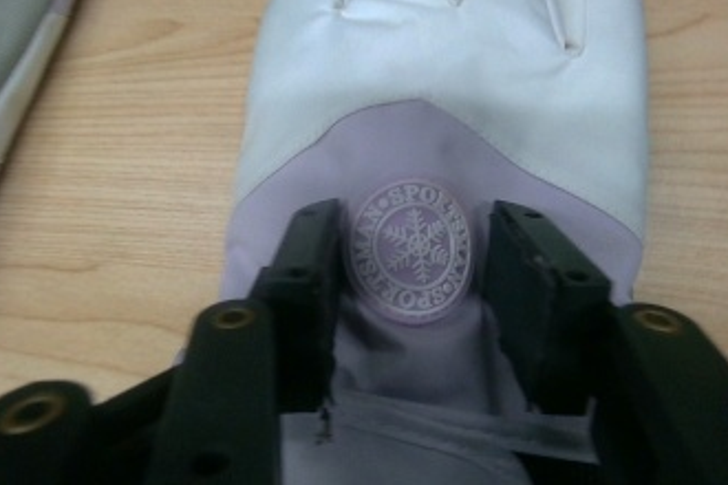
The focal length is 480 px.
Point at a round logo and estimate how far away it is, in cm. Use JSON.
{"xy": [409, 239], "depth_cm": 9.9}
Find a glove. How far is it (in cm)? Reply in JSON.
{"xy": [448, 93], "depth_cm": 12.2}
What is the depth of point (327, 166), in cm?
11.5
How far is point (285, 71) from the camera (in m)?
0.136
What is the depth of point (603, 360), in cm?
6.8
